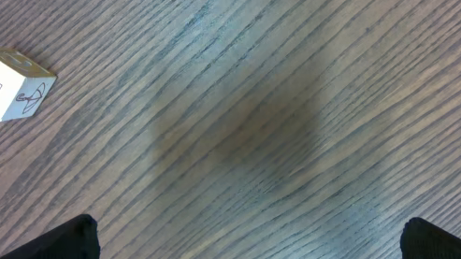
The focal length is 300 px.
If the gripper moves 40 millimeters in the direction it points, is it still short of the block, or not? Yes.
Which way should the end effector shift to line up with the block, left or right? left
In the wrist camera's image, what's the vertical gap between the block and the gripper's pointing direction (mm)? Number only. Use signs: + is up. 23
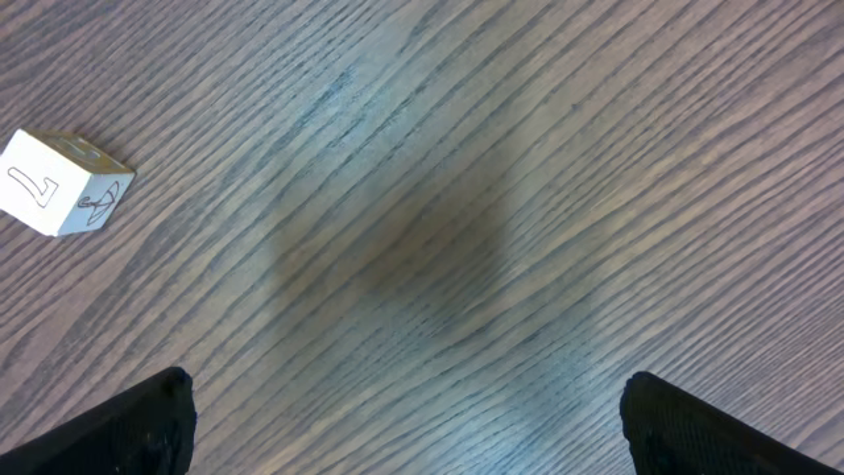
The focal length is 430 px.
If the gripper moves 190 millimeters in the direction it points, is it still short of the block, or not? No.
Which way should the end effector shift to line up with the block, left or right? left
In the wrist camera's image, what's the vertical gap between the block and the gripper's pointing direction (mm)? Number only. Count up as positive. 23
